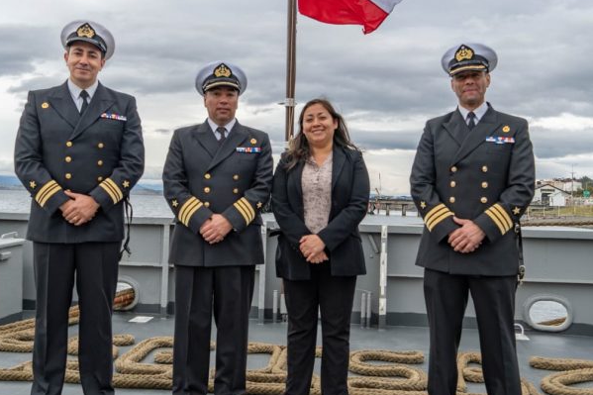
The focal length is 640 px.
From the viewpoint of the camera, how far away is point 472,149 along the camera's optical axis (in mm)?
2771

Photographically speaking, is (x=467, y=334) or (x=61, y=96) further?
(x=467, y=334)

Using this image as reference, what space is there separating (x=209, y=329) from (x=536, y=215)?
224 ft

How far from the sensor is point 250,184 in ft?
10.0

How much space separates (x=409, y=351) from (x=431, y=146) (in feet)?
5.94

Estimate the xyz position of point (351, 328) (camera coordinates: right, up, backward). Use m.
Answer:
(0.43, -1.02, -4.98)

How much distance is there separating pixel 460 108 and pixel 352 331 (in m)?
2.50

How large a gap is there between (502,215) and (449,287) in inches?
16.1

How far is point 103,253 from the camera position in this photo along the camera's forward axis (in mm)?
2957

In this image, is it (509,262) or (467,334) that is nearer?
(509,262)

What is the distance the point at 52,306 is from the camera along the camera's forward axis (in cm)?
293

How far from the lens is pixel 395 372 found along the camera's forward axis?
371 cm

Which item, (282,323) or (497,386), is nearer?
(497,386)

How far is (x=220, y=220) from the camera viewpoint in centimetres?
289

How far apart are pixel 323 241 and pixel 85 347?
1220 millimetres

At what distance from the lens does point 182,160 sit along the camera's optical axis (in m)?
3.03

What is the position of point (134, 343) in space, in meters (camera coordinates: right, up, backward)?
(-1.13, -1.01, -4.44)

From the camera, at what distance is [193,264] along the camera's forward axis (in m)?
2.94

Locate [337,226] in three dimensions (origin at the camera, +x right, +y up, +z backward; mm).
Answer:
(180, -126, -2819)

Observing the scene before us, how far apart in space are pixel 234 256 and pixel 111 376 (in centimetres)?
81

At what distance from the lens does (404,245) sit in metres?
5.13
